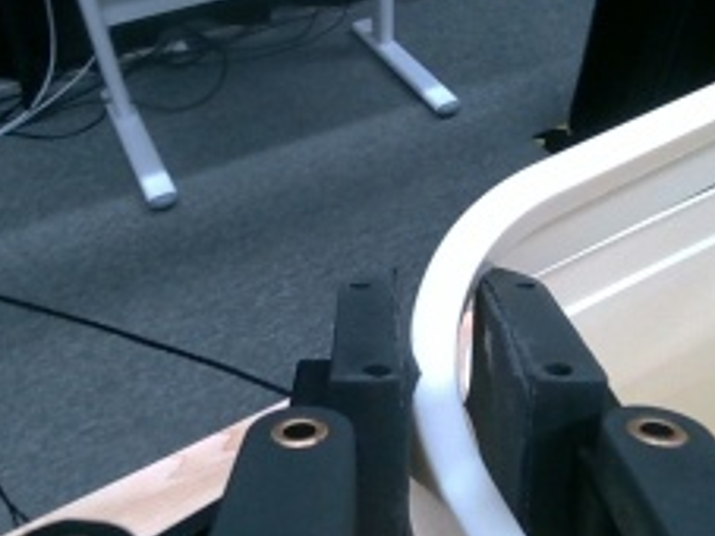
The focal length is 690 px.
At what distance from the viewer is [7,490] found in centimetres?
110.6

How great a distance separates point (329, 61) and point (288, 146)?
0.391m

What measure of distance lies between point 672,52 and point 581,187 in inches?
53.53

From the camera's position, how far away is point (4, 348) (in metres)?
1.297

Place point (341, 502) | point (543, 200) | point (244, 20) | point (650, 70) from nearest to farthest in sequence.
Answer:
point (341, 502), point (543, 200), point (650, 70), point (244, 20)

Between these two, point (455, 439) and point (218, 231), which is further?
point (218, 231)

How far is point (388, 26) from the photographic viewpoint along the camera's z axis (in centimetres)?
191.7

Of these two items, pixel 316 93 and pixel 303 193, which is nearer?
pixel 303 193

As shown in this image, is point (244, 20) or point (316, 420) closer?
point (316, 420)

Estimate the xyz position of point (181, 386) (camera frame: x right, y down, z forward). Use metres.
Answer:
(-0.317, 0.213, 1.232)

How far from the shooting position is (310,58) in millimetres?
1964

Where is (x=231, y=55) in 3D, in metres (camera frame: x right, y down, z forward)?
(-0.359, -0.607, 1.978)

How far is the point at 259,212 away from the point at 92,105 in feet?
2.094

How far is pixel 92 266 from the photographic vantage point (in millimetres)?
1436

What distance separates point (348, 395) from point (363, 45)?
2.033m

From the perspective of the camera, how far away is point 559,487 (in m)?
0.078

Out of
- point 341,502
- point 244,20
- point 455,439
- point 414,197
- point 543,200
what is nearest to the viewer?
point 341,502

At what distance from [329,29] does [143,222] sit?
0.909 meters

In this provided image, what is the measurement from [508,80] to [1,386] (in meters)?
1.426

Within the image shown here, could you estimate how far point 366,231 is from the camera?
1.484 metres

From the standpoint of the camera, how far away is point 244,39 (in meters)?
2.037

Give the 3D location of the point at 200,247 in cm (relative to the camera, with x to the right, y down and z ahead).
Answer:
(-33.5, -4.3, 146.6)

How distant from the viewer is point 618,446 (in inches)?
2.68
